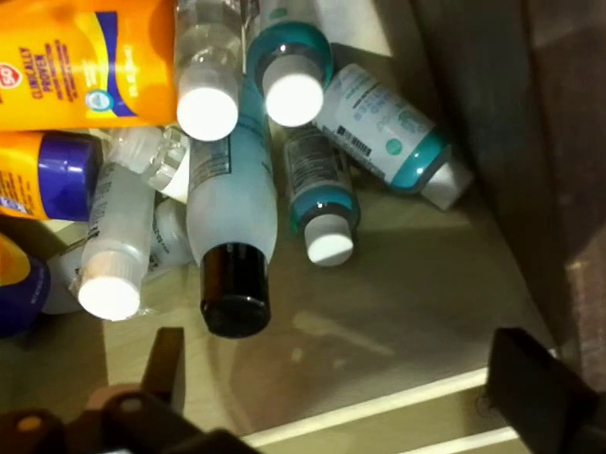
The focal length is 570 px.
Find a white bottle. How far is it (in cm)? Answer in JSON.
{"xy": [202, 109], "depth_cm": 21.5}
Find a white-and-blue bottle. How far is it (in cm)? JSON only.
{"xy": [288, 55], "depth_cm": 21.7}
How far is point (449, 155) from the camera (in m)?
0.26
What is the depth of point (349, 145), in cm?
27.7
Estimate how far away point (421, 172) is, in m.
0.26
